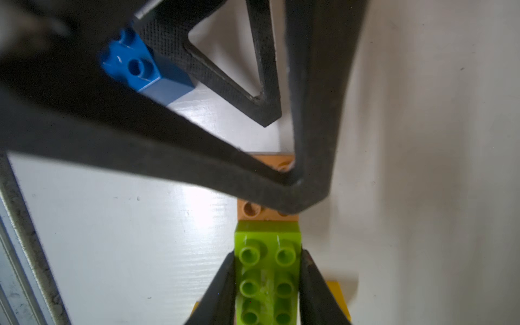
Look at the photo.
> Where is the lime green lego brick at (268, 241) relative to my fingertips, in my own frame?
right by 3 mm, up by 20 mm and back by 4 mm
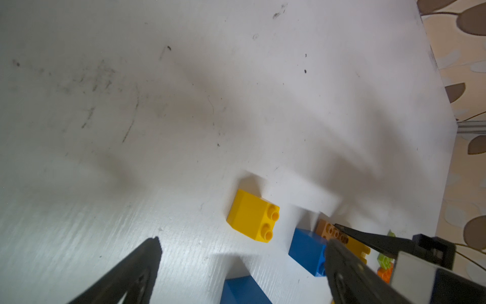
> Where is the blue brick at (242, 290) relative to my fingertips, in my own frame?
left by 1 mm, down by 92 mm and forward by 24 mm
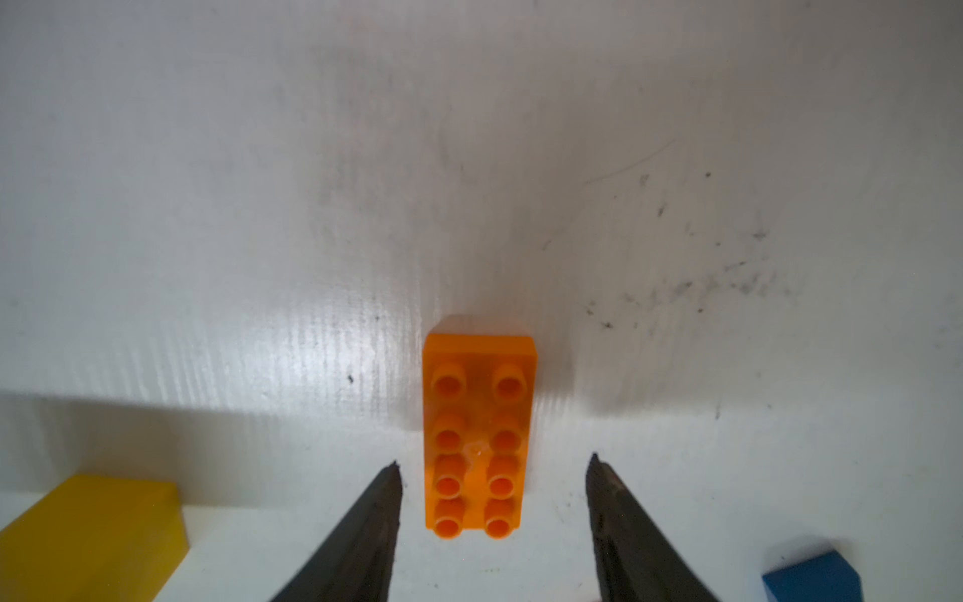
> Where is the orange brick at (479, 370) relative to my fingertips, in my own frame?
left by 2 mm, up by 30 mm and forward by 11 mm
